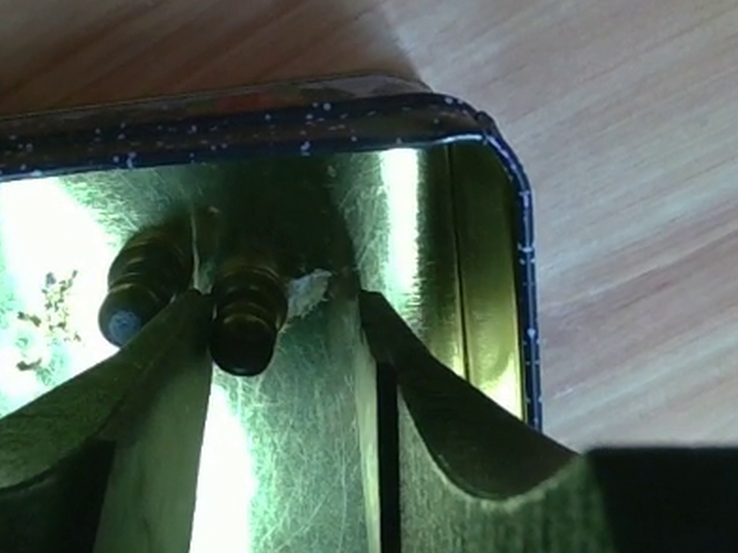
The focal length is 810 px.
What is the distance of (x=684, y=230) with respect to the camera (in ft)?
0.557

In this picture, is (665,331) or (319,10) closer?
(319,10)

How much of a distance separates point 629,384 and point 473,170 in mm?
65

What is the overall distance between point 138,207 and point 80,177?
12mm

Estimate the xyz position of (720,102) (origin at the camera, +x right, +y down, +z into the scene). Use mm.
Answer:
(69, -35, 162)

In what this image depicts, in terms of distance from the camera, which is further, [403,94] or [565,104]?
[565,104]

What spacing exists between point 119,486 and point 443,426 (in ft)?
0.109

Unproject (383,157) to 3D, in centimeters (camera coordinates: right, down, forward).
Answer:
(0.2, -2.3, 15.4)

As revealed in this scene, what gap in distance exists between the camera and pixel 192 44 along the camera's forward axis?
147 millimetres

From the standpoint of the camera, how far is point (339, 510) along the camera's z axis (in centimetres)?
18.1

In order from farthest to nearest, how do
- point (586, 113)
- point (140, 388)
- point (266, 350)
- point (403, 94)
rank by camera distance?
point (586, 113) > point (266, 350) > point (403, 94) > point (140, 388)

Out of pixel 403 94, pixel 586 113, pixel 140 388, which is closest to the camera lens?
pixel 140 388

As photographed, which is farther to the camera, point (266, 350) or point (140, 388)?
point (266, 350)

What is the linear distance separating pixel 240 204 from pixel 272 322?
0.026 m

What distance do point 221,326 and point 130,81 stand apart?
5.0 centimetres

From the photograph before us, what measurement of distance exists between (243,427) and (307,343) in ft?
0.077

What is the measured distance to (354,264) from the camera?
162 mm

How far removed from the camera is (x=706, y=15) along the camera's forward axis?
0.156 m

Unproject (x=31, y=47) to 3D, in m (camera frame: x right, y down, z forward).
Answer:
(-0.063, -0.043, 0.144)

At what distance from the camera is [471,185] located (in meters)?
0.149

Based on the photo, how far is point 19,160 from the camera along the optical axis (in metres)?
0.104

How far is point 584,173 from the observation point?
0.164m

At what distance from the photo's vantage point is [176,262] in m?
0.151
